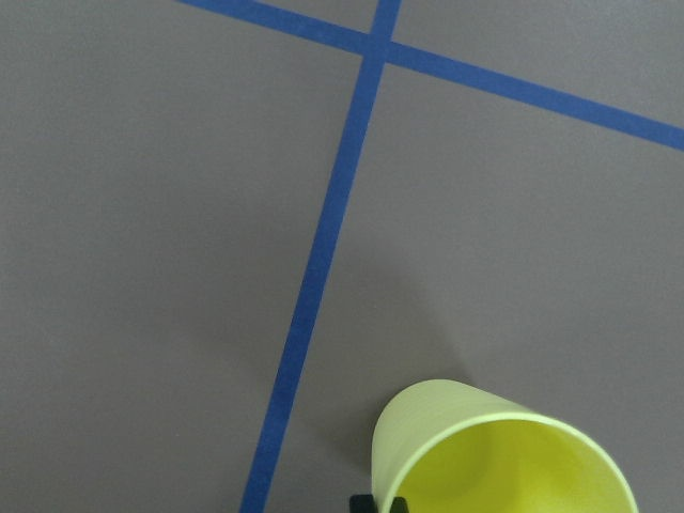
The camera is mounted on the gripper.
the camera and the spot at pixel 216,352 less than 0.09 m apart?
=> No.
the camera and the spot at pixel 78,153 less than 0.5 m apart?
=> Yes.
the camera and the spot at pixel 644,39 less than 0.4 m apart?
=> Yes.
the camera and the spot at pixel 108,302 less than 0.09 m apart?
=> No.
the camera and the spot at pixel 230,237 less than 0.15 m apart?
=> No.
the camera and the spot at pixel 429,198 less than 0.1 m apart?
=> No.
